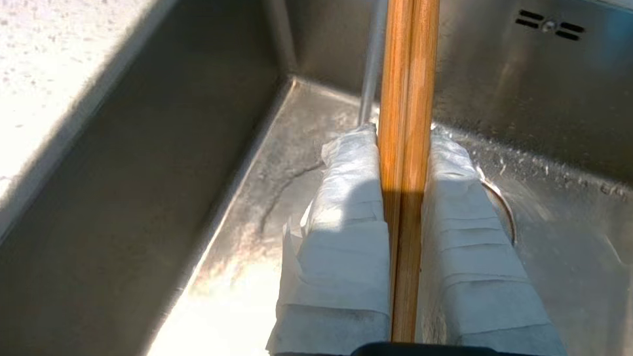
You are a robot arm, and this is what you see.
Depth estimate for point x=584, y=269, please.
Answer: About 406mm.
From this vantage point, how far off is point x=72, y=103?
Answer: About 243mm.
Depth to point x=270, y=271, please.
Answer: About 428mm.
